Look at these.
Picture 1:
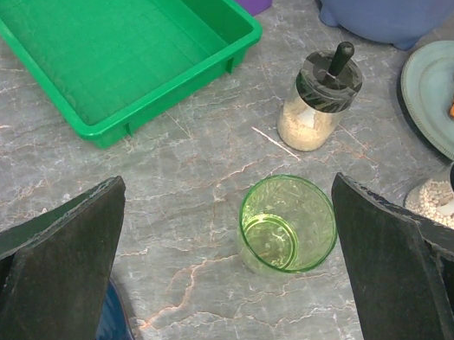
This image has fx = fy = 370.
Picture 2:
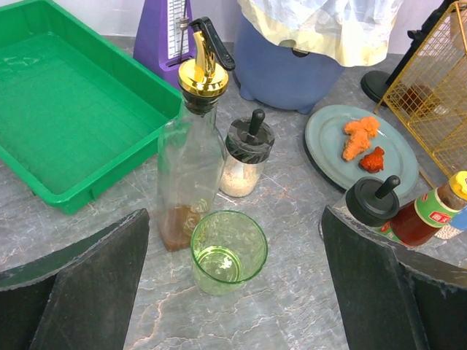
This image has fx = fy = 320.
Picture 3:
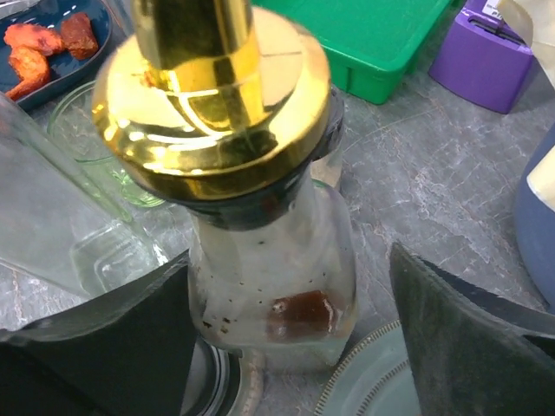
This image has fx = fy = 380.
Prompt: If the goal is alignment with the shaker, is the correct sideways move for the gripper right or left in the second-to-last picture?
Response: right

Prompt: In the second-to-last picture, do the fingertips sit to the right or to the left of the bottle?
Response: right

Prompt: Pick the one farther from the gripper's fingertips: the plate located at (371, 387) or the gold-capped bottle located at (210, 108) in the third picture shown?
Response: plate

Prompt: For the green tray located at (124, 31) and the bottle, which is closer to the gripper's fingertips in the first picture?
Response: bottle

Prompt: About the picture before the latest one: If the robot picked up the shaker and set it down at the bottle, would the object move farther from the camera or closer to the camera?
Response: closer

